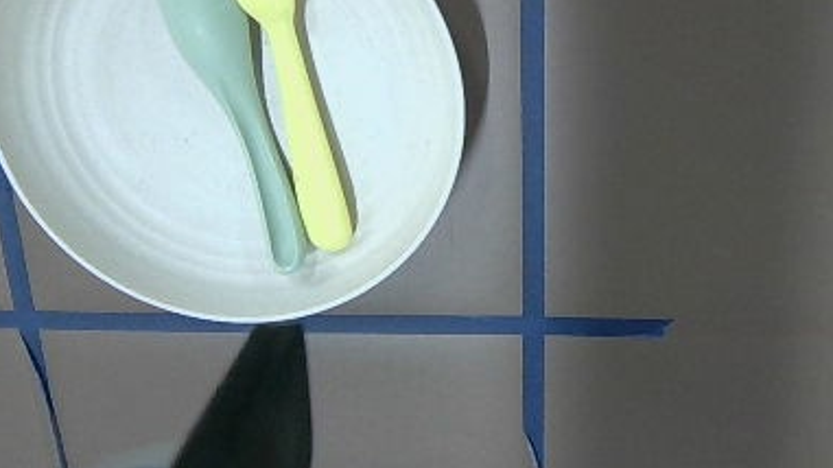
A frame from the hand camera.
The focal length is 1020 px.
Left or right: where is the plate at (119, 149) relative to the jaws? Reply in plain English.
The lateral correction needed for the plate at (119, 149) is to the left.
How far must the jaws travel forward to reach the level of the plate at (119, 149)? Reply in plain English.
Along the gripper's pointing direction, the plate at (119, 149) lies ahead of the fingertips by 278 mm.
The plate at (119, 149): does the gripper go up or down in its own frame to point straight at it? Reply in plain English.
In the gripper frame, the vertical direction toward the plate at (119, 149) is down.
